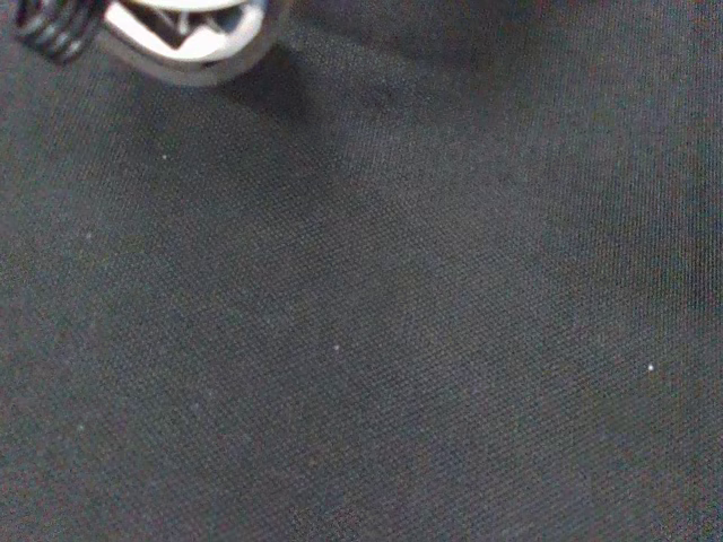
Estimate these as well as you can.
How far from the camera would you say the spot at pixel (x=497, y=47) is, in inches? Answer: Its depth is about 5.4 in.
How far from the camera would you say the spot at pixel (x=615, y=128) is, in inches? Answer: Its depth is about 5.3 in.
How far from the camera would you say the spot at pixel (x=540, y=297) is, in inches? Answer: Its depth is about 4.7 in.
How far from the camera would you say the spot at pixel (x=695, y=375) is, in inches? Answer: Its depth is about 4.6 in.
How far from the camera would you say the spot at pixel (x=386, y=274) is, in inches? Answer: Its depth is about 4.6 in.
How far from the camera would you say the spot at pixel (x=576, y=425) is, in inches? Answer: Its depth is about 4.4 in.
